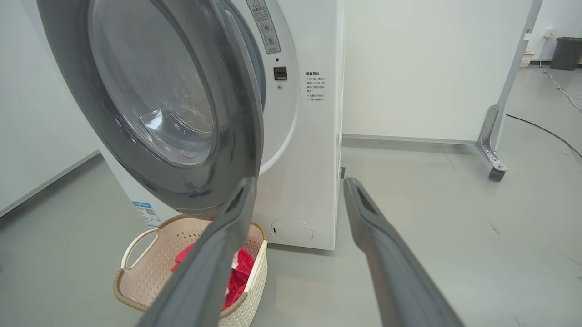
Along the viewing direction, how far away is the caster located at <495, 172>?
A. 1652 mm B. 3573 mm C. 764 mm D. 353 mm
C. 764 mm
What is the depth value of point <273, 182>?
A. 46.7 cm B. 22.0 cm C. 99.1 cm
A. 46.7 cm
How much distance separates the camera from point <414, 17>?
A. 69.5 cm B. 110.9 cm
A. 69.5 cm
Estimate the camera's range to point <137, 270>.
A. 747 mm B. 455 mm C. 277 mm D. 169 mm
B. 455 mm
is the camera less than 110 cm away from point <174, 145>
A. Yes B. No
A. Yes
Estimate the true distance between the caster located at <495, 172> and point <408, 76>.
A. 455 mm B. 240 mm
A. 455 mm
